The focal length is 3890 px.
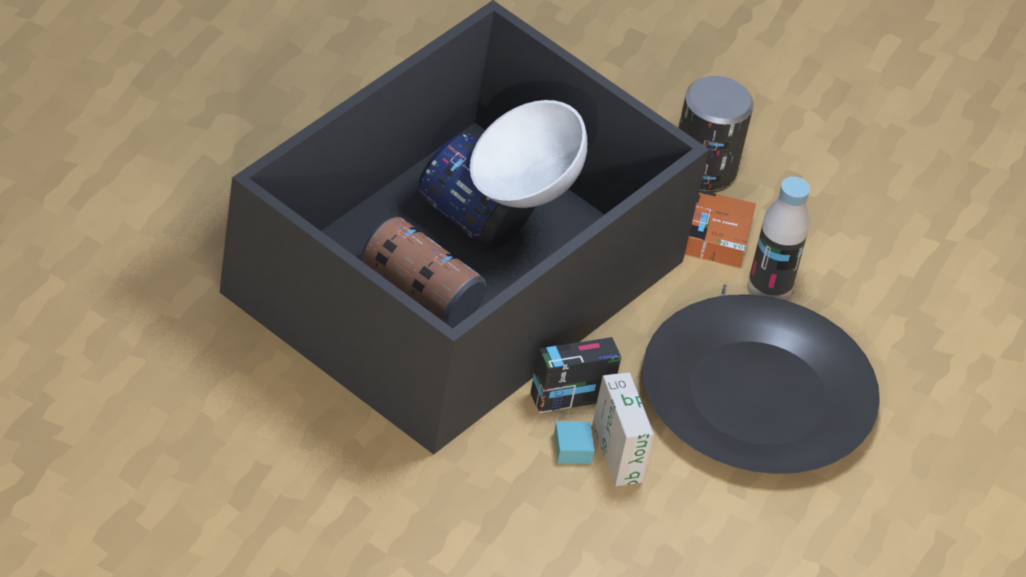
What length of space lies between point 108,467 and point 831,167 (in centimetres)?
91.8

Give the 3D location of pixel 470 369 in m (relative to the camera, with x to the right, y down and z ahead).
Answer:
(-0.042, 0.080, 3.861)

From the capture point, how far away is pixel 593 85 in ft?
13.367

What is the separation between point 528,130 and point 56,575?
0.717 m

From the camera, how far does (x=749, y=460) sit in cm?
394.1

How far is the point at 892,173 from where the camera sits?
4.278 meters

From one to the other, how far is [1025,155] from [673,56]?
407mm

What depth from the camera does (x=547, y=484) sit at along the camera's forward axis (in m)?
3.903

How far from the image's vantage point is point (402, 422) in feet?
12.858

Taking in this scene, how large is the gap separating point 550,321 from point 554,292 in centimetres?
4.4

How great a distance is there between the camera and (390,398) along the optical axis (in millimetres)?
3911

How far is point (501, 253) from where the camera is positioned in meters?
4.112

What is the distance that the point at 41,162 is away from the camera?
4.121 metres

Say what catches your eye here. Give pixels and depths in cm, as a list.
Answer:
- box [622,429]: 386.8 cm
- bottle [781,242]: 404.7 cm

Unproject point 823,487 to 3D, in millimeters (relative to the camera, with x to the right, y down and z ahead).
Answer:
(315, 202, 3949)
